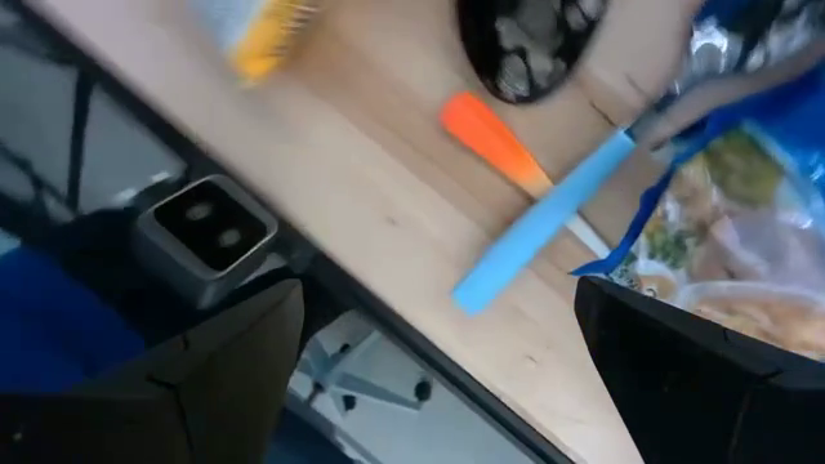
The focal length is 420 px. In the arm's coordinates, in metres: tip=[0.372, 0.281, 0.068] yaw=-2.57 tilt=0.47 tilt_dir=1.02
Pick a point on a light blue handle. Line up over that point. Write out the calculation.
Light blue handle: at (511, 253)
Where the gripper would land: (512, 191)
Offset right in the image ≈ 0.005 m
Offset up in the image ≈ -0.020 m
Image right, in the arm's axes = (cos(yaw), sin(yaw)) = (cos(-2.57), sin(-2.57)) = (-0.841, -0.541)
Image up, in the arm's axes = (-sin(yaw), cos(yaw)) = (0.541, -0.841)
Move = offset right × image right + offset up × image up = 0.005 × (-0.841, -0.541) + (-0.020) × (0.541, -0.841) = (-0.015, 0.014) m
Goal = tip + move = (0.372, 0.281) + (-0.015, 0.014) = (0.357, 0.295) m
Distance to move = √((-0.015)² + 0.014²) = 0.021 m
Lined up to begin with (within 0.02 m)? 0.021 ≥ 0.02, so no
